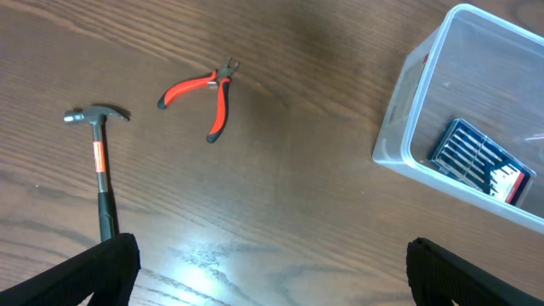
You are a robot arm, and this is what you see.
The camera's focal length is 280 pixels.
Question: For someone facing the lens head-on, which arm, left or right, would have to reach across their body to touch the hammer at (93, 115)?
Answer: left

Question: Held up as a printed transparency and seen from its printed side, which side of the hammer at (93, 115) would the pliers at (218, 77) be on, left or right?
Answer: right

